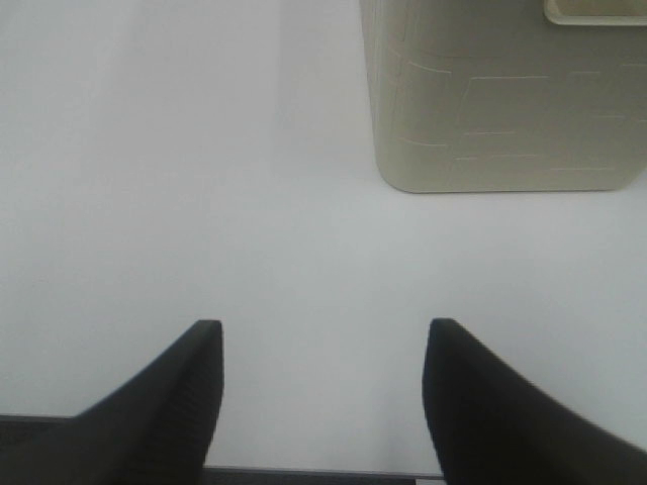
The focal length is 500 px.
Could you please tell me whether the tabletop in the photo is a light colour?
Yes, the tabletop is a light, whitish colour.
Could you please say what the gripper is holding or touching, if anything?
The gripper isn't holding or touching anything.
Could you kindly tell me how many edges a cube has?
Twelve edges
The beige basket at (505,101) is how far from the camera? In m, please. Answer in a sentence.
That's 0.313 metres.
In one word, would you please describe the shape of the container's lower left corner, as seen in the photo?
Rounded
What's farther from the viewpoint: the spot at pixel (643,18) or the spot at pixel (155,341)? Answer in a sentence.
It's the spot at pixel (155,341).
